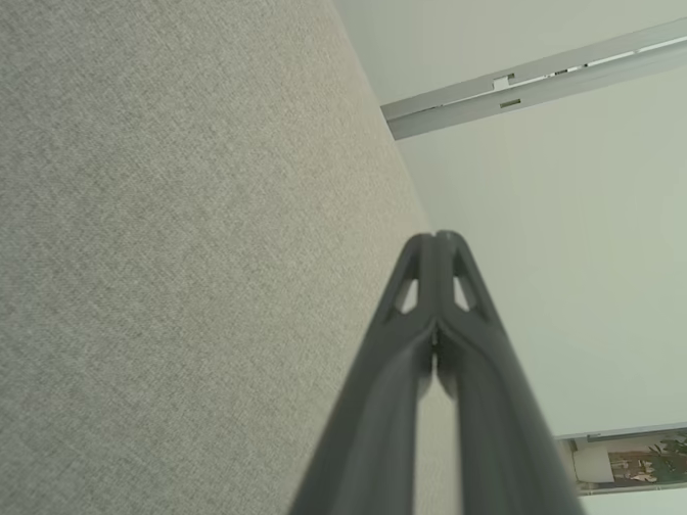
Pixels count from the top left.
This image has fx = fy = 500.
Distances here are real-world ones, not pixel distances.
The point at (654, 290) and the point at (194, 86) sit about 105.8 cm from each other.
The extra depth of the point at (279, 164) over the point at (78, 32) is 10.6 cm.
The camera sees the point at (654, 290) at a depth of 99.5 cm.
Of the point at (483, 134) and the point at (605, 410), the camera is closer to the point at (483, 134).
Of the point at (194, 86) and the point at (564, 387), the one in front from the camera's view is the point at (194, 86).
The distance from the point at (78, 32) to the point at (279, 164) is 12.8 cm.
